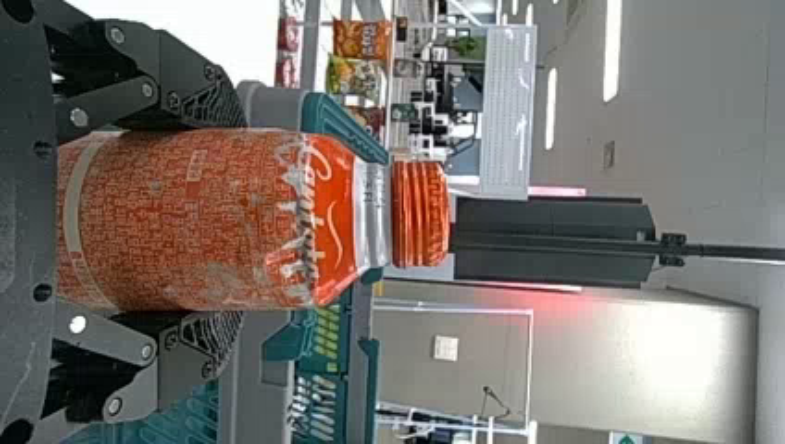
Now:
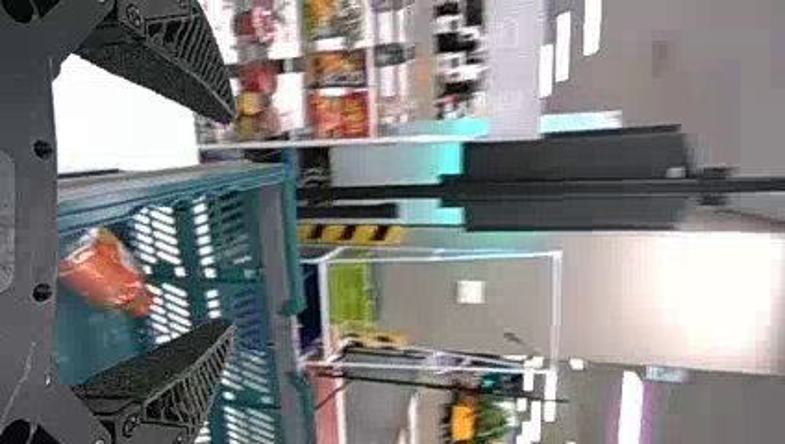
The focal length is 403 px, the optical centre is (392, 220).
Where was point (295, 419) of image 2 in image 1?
[363, 385]
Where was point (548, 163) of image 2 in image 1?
[535, 220]
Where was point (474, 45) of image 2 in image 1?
[446, 130]
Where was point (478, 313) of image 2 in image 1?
[452, 371]
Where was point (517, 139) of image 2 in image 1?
[507, 199]
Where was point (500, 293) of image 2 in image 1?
[475, 350]
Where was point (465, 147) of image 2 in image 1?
[459, 201]
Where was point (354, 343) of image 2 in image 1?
hidden
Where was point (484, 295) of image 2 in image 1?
[458, 352]
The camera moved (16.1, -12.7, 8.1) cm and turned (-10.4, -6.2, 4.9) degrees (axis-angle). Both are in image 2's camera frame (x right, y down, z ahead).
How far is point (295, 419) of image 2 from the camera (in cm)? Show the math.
In image 1: (363, 385)
Lens distortion: small
With the camera's turn undone = (363, 385) rotated by (10.4, 6.2, -4.9) degrees = (418, 305)
Parallax in x = 418 - 295 = 123 px
Pixels from centre = 418 - 392 = 26 px
Depth = (focal length * move right - pixels from centre * move ahead) / parallax = (403 * 16.1 - 26 * 8.1) / 123 = (6488.3 - 210.6) / 123 = 6277.7 / 123 = 51.0 cm
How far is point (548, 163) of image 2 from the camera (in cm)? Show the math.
In image 1: (535, 220)
Lens distortion: small
With the camera's turn undone = (535, 220) rotated by (10.4, 6.2, -4.9) degrees = (586, 129)
Parallax in x = 586 - 548 = 38 px
Pixels from centre = 586 - 392 = 194 px
Depth = (focal length * move right - pixels from centre * move ahead) / parallax = (403 * 16.1 - 194 * 8.1) / 38 = (6488.3 - 1571.4) / 38 = 4916.9 / 38 = 129.4 cm
